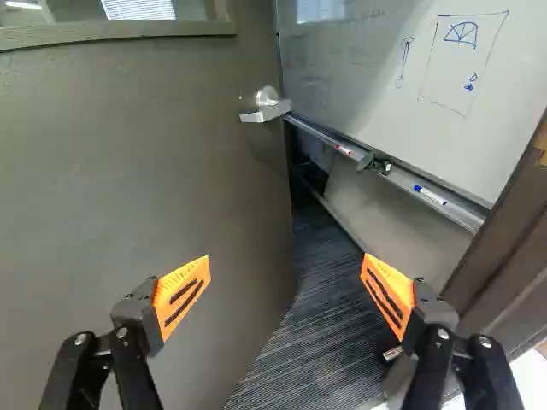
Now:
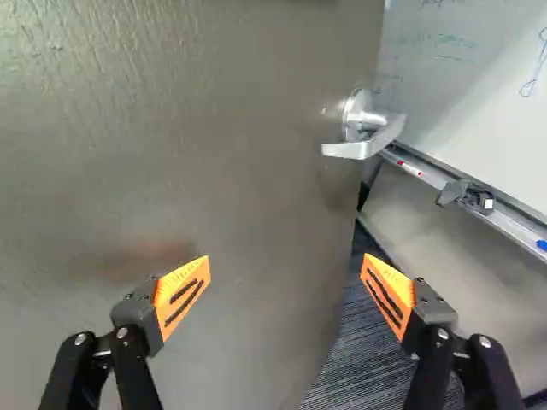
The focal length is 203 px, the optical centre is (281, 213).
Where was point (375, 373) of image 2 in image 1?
[328, 313]
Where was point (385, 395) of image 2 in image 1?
[334, 328]
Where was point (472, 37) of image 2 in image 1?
[368, 48]
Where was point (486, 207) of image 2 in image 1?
[387, 169]
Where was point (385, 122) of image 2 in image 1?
[280, 102]
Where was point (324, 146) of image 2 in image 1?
[241, 116]
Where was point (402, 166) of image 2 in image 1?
[339, 148]
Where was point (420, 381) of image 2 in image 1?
on the gripper
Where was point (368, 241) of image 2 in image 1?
[331, 220]
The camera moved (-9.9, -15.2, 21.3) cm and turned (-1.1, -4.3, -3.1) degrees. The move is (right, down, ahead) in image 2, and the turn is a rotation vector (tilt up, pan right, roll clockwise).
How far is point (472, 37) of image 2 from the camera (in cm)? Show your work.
In image 1: (368, 48)
Lens distortion: too large to triangulate
Depth by eye ≈ 54.5 cm
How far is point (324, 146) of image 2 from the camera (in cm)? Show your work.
In image 1: (241, 116)
Lens distortion: small
Without the rotation = (241, 116) rotated by (1.1, 4.3, 3.1) degrees = (262, 111)
Shift in x = 262 - 324 = -62 px
Pixels from centre = 262 - 281 = -19 px
Depth = (focal length × move right - pixels from centre × move ahead) / shift = (203 × (-9.9) - (-19) × 21.3) / (-62) = (-2009.7 - (-404.7)) / (-62) = -1605 / (-62) = 25.9 cm
